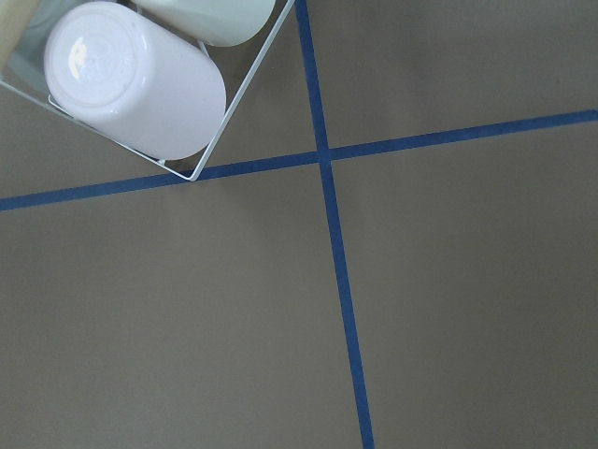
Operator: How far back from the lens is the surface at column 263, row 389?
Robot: It's 366 mm away.
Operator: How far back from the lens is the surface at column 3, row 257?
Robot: It's 364 mm away.
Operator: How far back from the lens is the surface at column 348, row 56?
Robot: It's 364 mm away.
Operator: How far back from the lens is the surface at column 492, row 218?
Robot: It's 366 mm away.
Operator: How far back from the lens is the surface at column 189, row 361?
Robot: It's 366 mm away.
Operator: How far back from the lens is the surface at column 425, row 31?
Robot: It's 364 mm away.
